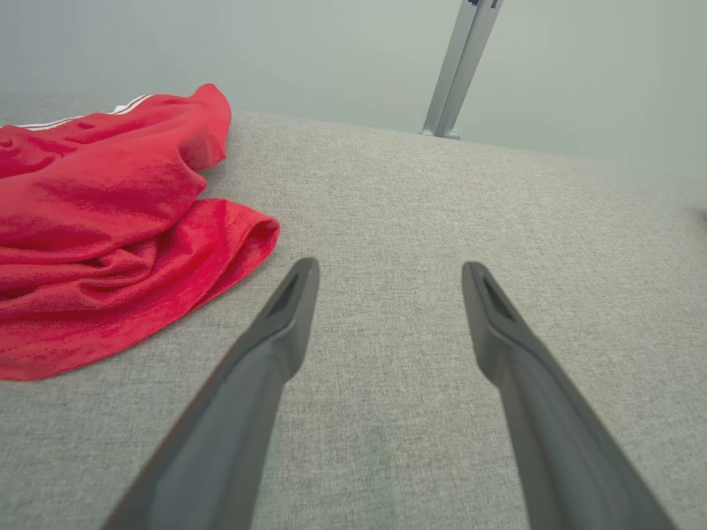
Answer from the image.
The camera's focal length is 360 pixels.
(1) From where this photo was taken, how far away is the spot at (470, 378)? Answer in centimetres. Round it.
Solution: 18 cm.
(2) What's the camera depth reading for the spot at (219, 193)? Answer in centimetres. Round it.
Solution: 24 cm.
(3) Please tell me the depth of the spot at (136, 156) as seen from the camera. Answer in centimetres. Round it.
Solution: 17 cm.
(4) Compute the norm of the vector from the spot at (470, 378) to the spot at (649, 448). Answer in centimetres. Round it.
Solution: 10 cm.
(5) Is the spot at (703, 101) nearer than 38 cm to the camera or not? (Y/N)
Solution: N.
(6) Tell me how far it is between the spot at (136, 156) and the spot at (219, 193). Answer in centimetres. Round it.
Solution: 7 cm.
